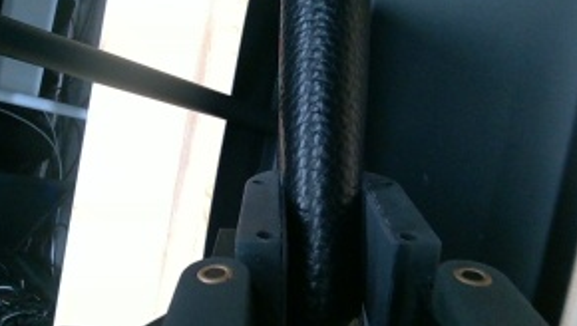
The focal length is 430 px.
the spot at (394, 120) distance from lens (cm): 20.1
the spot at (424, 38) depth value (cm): 19.6
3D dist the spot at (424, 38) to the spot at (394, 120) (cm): 3.8
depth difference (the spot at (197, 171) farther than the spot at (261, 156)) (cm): 4.7
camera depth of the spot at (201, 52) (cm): 29.1
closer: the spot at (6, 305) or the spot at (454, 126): spot at (454, 126)
